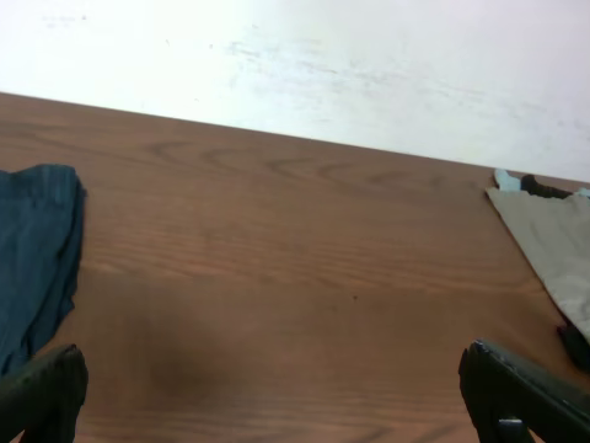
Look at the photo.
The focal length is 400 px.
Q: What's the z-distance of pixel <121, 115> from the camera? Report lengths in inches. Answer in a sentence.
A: That's 26.6 inches.
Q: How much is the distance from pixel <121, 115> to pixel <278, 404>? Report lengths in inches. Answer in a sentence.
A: That's roughly 21.2 inches.
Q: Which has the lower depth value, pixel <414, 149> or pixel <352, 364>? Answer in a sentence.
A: Pixel <352, 364> is nearer the lens.
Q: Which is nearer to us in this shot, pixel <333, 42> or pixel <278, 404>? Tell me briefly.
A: Pixel <278, 404>, I think.
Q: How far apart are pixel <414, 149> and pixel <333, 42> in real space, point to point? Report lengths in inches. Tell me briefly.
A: roughly 11.5 inches
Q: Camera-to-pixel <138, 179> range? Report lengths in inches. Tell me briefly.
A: About 22.8 inches from the camera.
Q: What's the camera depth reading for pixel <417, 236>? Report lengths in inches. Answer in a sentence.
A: Pixel <417, 236> sits about 26.0 inches away.
